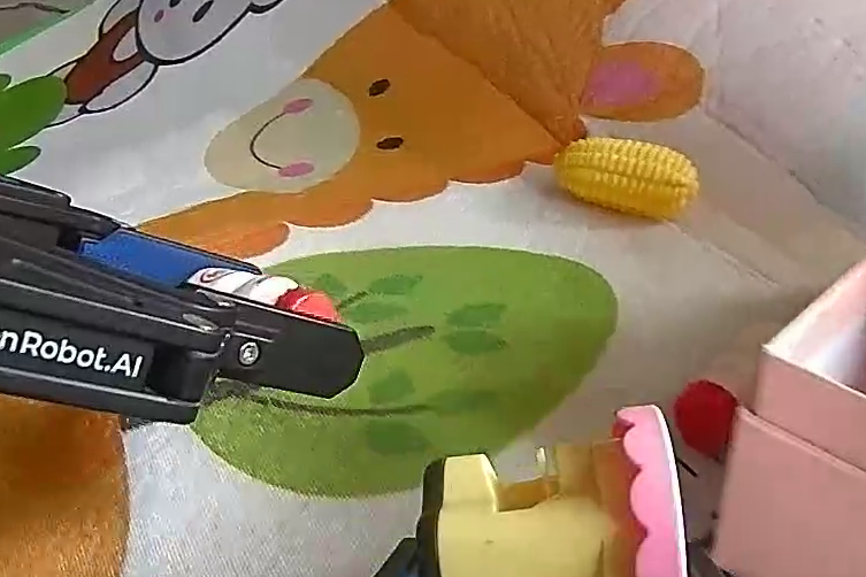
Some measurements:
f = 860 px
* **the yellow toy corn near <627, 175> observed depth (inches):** 14.3
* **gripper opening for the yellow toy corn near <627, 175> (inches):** 1.3
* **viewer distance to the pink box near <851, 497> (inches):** 7.0
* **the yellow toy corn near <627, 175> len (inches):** 2.5
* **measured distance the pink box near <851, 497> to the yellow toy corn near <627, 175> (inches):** 8.6
